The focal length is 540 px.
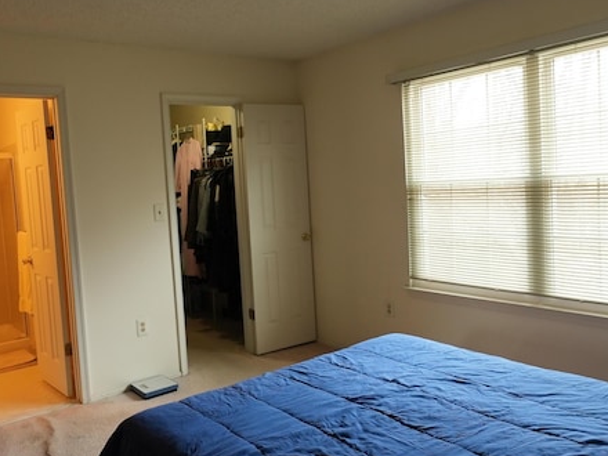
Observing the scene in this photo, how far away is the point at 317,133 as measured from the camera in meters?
4.37

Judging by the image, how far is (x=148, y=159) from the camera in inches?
144

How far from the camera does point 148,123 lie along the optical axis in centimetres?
365

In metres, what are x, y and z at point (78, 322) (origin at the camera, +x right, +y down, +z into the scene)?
(-1.45, 0.61, 3.37)

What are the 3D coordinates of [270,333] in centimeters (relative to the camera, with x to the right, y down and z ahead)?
(-27, 84, 432)

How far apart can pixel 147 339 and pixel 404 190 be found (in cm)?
205

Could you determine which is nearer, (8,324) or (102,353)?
(102,353)

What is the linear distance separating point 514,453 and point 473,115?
2.22 meters

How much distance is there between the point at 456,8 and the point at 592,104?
101 centimetres

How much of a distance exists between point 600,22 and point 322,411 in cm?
227

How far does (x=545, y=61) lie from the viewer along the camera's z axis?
2.97 metres

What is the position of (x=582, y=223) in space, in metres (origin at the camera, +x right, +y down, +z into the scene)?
(1.42, -0.03, 2.93)

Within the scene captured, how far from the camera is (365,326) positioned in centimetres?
416

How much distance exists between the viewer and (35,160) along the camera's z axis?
3571 mm

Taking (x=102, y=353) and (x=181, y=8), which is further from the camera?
(x=102, y=353)

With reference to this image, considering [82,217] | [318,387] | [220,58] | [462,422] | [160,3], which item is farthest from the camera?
[220,58]

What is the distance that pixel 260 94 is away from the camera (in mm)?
4261

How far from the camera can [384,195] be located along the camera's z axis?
152 inches

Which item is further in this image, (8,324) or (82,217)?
(8,324)

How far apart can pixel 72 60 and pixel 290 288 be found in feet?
7.71

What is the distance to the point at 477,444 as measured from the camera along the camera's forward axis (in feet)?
5.33

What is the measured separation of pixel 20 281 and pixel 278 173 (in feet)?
7.69

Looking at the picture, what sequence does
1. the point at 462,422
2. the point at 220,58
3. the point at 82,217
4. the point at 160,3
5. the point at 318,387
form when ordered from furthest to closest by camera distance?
the point at 220,58 → the point at 82,217 → the point at 160,3 → the point at 318,387 → the point at 462,422
